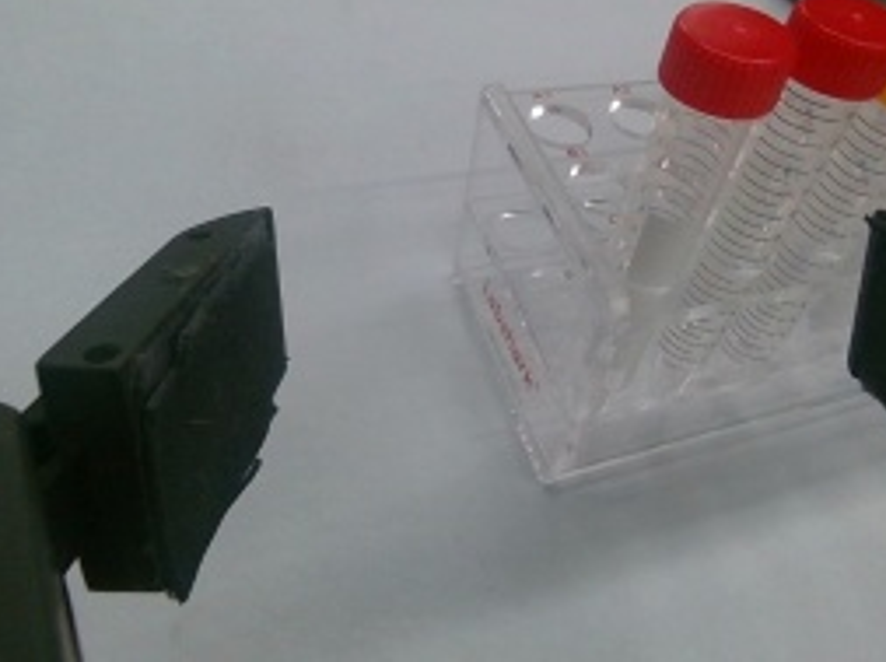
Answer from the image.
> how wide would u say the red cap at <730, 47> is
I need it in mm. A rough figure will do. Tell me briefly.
I'd put it at 20 mm.
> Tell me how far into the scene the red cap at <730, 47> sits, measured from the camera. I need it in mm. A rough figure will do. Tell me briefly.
It's roughly 121 mm from the lens.
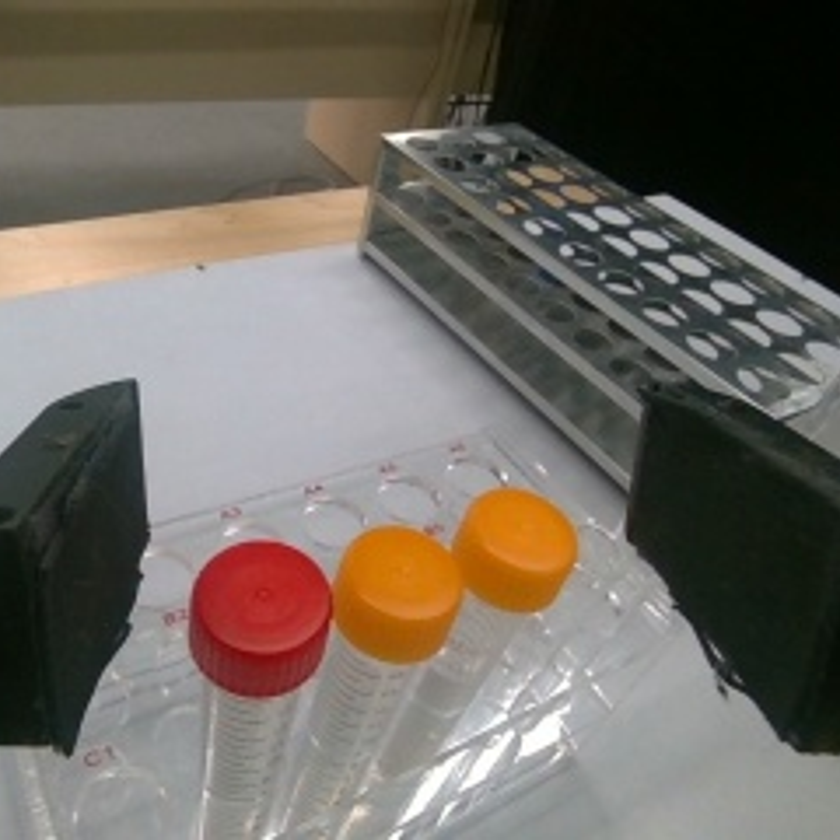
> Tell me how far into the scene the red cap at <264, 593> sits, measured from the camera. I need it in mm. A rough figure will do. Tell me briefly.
It's roughly 108 mm from the lens.
